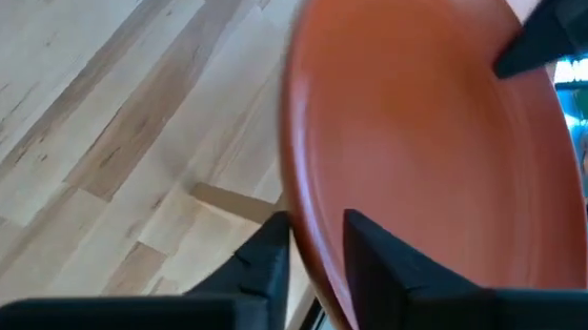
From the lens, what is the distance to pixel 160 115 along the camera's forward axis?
34.7cm

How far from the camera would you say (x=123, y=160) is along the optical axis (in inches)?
12.89

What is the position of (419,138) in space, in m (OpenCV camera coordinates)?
(0.061, -0.013, 0.168)

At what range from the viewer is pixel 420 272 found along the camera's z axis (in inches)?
2.62

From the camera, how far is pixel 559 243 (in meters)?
0.178

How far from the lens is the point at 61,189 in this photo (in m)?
0.297

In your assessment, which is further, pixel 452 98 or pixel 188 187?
pixel 188 187

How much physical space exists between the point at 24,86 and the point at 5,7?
61 millimetres

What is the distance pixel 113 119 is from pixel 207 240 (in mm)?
165

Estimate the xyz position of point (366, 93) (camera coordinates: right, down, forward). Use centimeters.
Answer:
(3.2, -3.1, 15.0)

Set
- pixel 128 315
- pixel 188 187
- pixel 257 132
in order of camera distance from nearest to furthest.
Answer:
pixel 128 315 < pixel 188 187 < pixel 257 132

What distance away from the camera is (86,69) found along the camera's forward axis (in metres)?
0.302

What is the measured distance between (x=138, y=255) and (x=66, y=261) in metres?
0.063

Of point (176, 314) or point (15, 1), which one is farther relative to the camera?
point (15, 1)

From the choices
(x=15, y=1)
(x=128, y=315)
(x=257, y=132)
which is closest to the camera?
(x=128, y=315)

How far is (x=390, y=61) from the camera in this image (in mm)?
158

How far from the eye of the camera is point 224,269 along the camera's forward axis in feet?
0.218

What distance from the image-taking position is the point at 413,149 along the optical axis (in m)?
0.164

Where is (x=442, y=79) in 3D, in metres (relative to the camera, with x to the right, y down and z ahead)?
(0.076, -0.044, 0.176)

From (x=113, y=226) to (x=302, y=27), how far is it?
296 mm

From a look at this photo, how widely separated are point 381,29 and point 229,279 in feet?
0.430

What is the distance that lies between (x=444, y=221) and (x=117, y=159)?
0.960 feet

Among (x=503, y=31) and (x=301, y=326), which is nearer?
(x=503, y=31)
